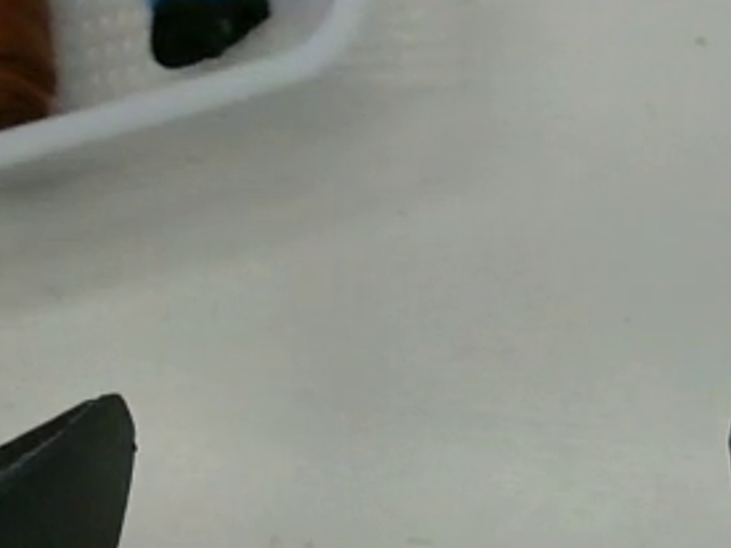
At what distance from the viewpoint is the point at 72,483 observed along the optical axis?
12.7cm

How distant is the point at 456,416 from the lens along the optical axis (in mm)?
451

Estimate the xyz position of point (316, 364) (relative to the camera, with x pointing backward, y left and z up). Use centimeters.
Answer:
(-46.8, 2.1, -4.0)

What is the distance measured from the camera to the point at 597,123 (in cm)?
48.0

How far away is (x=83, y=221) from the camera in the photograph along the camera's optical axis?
0.507m

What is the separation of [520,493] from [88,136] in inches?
8.90

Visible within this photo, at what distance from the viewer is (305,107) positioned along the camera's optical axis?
506 millimetres

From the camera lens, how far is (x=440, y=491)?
0.443 meters

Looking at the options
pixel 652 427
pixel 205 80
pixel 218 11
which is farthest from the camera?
pixel 218 11

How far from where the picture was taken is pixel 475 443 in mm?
447

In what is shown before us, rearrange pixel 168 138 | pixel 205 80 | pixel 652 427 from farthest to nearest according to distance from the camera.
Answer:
pixel 168 138 → pixel 652 427 → pixel 205 80

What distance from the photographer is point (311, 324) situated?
47.4 cm

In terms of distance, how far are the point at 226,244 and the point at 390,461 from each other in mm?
128

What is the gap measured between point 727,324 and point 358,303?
163 mm

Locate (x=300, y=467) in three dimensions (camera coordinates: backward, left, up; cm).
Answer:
(-45.6, 2.8, -8.4)

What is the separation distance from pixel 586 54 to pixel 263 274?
0.604 feet

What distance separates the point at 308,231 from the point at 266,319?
45mm

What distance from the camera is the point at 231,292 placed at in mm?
484

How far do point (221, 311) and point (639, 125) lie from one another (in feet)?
0.691

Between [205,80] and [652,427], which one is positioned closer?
[205,80]

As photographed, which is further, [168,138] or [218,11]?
[168,138]

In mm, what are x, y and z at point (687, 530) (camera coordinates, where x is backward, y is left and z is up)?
(-422, -134, -107)

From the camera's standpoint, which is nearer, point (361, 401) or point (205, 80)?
point (205, 80)
